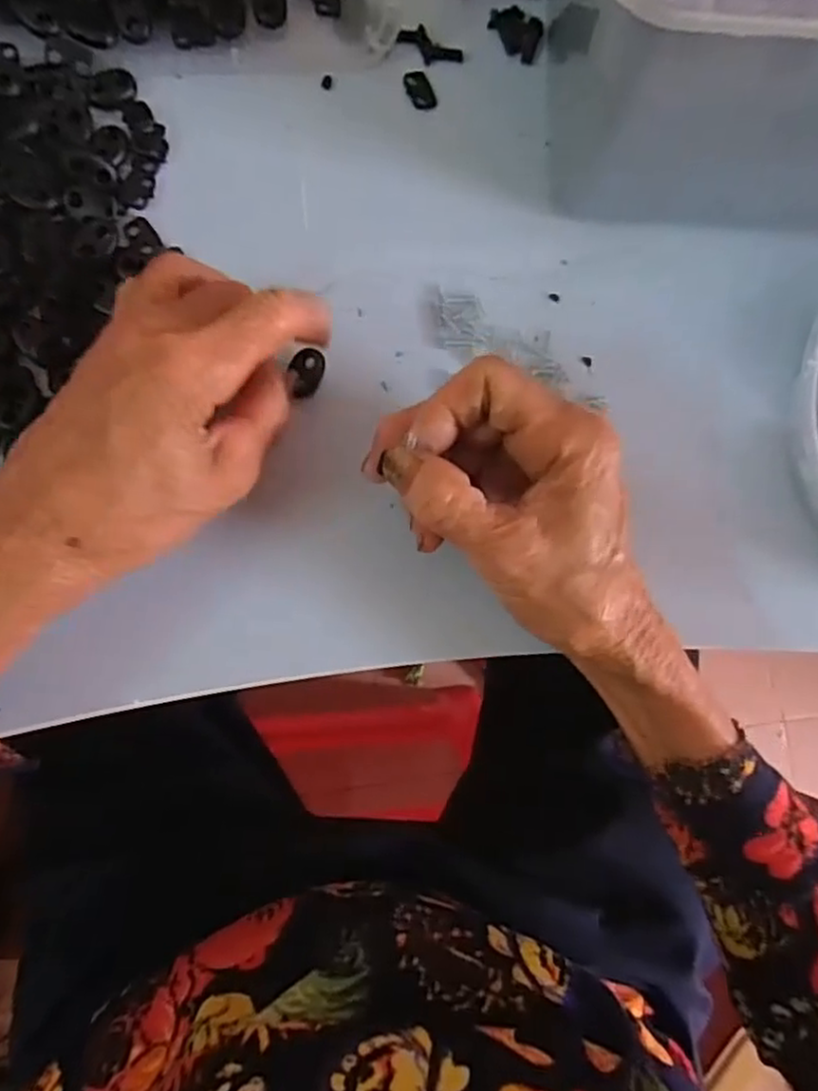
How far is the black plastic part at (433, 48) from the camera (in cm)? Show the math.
Edge pixels: (402, 29), (457, 63)
Physical span ≈ 3.0 cm
Span in the image = √((457 - 402)² + (63 - 29)²) = 65 px
Focal length ≈ 690 px
Distance from the camera = focal length × physical span / span in the image = 690 × 3.0 / 65 = 31.8 cm
